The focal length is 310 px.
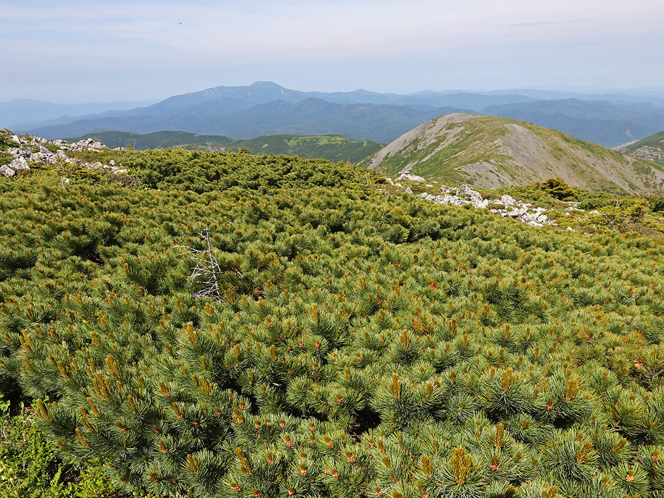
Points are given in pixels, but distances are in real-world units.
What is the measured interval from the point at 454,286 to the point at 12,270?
29.7 feet

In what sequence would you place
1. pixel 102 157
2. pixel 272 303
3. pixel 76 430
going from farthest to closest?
pixel 102 157 > pixel 272 303 > pixel 76 430

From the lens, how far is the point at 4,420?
14.4 feet

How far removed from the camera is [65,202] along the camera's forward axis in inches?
344

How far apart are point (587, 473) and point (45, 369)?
19.1 feet

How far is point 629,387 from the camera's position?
364cm

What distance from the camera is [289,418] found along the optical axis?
3.39 metres

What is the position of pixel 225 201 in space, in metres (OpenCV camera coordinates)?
(-3.24, -1.44, 9.48)

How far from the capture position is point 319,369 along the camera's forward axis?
12.4ft

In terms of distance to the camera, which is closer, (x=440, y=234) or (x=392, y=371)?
(x=392, y=371)

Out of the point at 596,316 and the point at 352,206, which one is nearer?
the point at 596,316

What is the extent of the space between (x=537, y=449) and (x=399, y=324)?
78.9 inches

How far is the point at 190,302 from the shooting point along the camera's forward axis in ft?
16.1

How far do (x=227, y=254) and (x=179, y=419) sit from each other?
135 inches

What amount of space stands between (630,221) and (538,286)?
2198 cm

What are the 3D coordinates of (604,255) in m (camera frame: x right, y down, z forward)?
(7.13, 0.17, 8.27)

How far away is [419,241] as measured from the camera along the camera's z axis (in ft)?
29.5

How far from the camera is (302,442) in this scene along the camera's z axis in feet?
10.1

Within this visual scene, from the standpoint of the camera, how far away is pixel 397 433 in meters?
2.91

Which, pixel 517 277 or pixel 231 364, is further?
pixel 517 277

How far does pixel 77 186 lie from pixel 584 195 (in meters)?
44.8

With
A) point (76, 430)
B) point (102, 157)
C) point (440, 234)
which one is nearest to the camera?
point (76, 430)

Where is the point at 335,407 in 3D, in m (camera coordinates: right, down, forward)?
(0.04, 1.75, 3.45)
